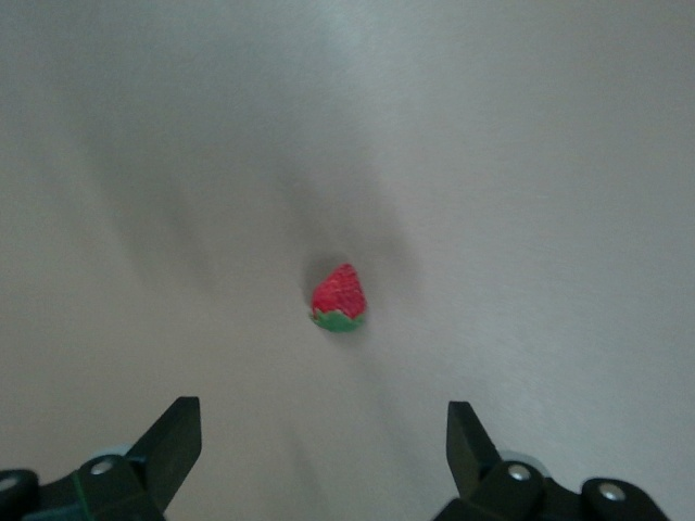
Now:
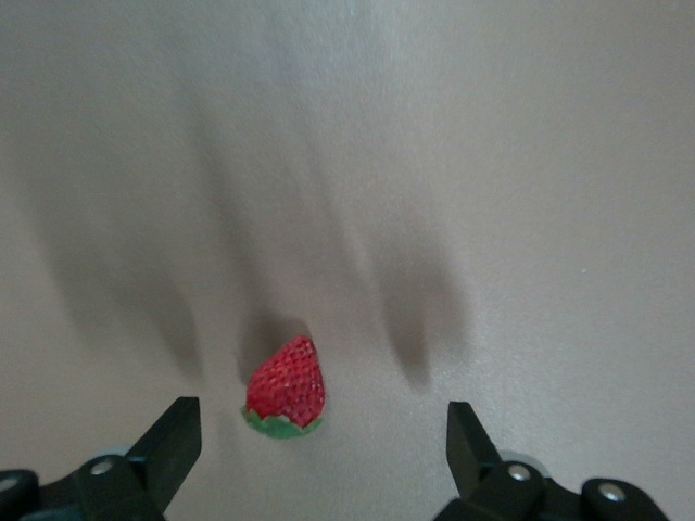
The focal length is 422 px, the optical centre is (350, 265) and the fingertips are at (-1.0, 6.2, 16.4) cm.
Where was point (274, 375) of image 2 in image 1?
[329, 284]
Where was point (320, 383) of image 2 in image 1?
[360, 292]
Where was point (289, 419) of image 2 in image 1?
[342, 312]
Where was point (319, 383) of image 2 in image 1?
[360, 291]
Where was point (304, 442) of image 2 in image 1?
[352, 341]
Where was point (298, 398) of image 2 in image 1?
[346, 299]
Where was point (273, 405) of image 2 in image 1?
[330, 303]
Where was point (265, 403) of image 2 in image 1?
[325, 302]
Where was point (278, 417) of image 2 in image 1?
[334, 311]
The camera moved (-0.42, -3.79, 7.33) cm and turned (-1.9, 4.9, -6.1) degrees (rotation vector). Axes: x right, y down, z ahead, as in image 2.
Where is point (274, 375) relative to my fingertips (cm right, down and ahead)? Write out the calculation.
In image 1: (329, 284)
Lens distortion: small
Without the rotation = (329, 284) rotated by (1.9, -4.9, 6.1) degrees = (292, 266)
Disparity in y = 266 − 375 = -109 px
Pixels from centre = 266 − 265 = 1 px
Depth = (focal length × move down − pixels from centre × move ahead) / disparity = (422 × (-3.79) − 1 × 7.33) / (-109) = (-1599.38 − 7.33) / (-109) = -1606.71 / (-109) = 14.7 cm
Right of the camera = (x − centre x) × depth / focal length = (274 − 350) × 14.7 / 422 = -2.6 cm
Down from the camera = (y − centre y) × depth / focal length = (375 − 265) × 14.7 / 422 = 3.8 cm
Offset = (right, down, depth) − fingertips = (-2.6, 3.8, 14.7) − (-1.0, 6.2, 16.4) = (-1.6, -2.4, -1.7) cm
Between the fingers? no
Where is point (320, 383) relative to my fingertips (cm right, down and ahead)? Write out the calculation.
In image 1: (360, 292)
Lens distortion: small
Without the rotation = (360, 292) rotated by (1.9, -4.9, 6.1) degrees = (322, 277)
Disparity in y = 277 − 383 = -106 px
Pixels from centre = 277 − 265 = 12 px
Depth = (focal length × move down − pixels from centre × move ahead) / disparity = (422 × (-3.79) − 12 × 7.33) / (-106) = (-1599.38 − 87.96) / (-106) = -1687.34 / (-106) = 15.9 cm
Right of the camera = (x − centre x) × depth / focal length = (320 − 350) × 15.9 / 422 = -1.1 cm
Down from the camera = (y − centre y) × depth / focal length = (383 − 265) × 15.9 / 422 = 4.4 cm
Offset = (right, down, depth) − fingertips = (-1.1, 4.4, 15.9) − (-1.0, 6.2, 16.4) = (-0.1, -1.8, -0.5) cm
Between the fingers? maybe
